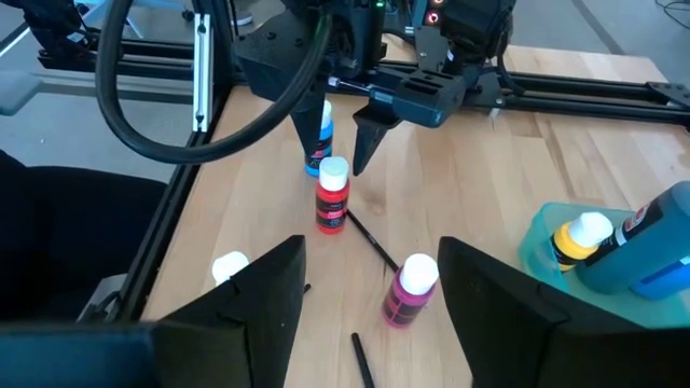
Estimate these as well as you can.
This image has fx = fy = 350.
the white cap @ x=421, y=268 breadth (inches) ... 1.0
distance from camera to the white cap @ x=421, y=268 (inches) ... 10.6
